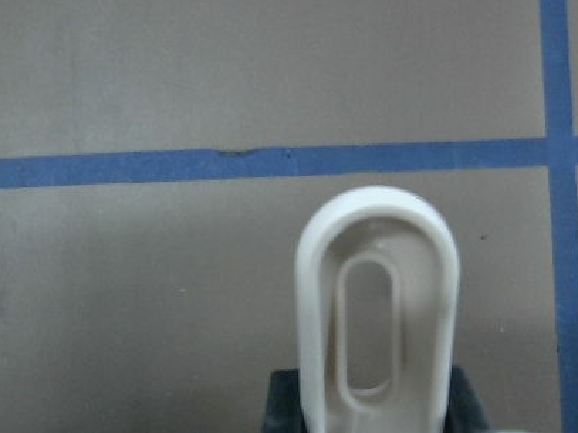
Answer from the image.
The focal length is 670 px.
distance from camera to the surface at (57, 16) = 22.3 centimetres
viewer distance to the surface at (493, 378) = 22.1 centimetres
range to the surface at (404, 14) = 22.6 centimetres
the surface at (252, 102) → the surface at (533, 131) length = 9.6 centimetres
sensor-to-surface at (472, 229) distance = 22.3 centimetres
